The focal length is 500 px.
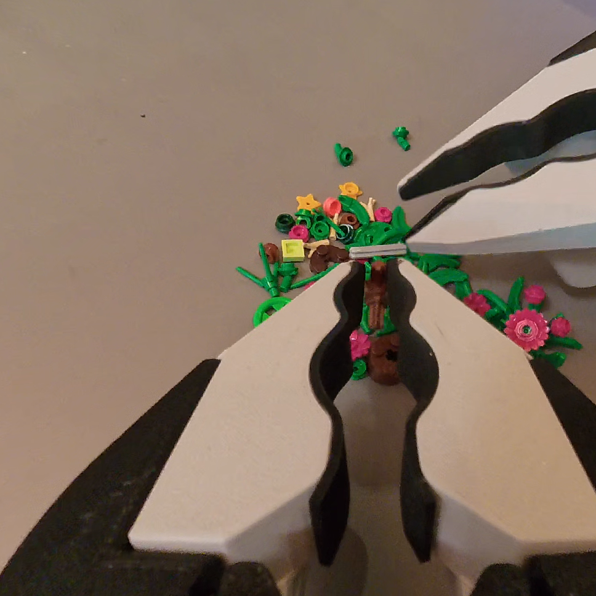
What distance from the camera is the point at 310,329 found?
10.4cm

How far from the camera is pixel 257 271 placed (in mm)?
193

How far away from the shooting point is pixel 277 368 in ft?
0.310

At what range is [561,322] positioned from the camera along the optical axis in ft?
0.595

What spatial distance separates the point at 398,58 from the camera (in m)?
0.263

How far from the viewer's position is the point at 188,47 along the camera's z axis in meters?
0.248

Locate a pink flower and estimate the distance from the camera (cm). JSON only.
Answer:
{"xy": [526, 328], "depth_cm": 15.9}

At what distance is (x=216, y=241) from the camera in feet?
0.649

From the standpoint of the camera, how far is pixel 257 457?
0.077 m

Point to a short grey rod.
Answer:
(377, 251)
